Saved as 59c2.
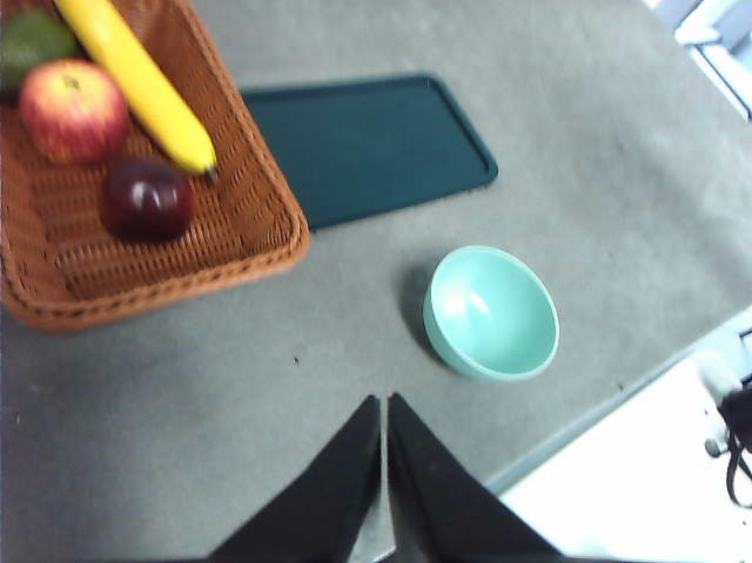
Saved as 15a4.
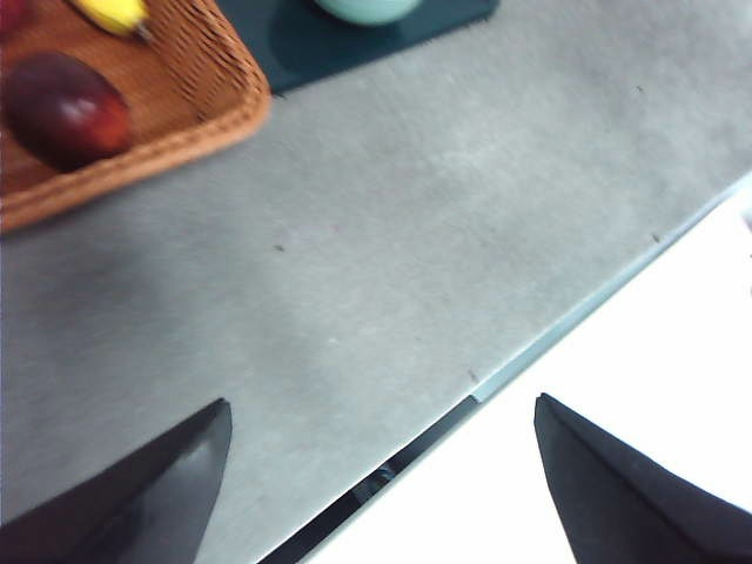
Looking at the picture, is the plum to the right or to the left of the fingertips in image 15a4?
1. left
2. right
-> 1. left
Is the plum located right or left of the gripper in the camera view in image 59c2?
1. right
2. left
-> 2. left
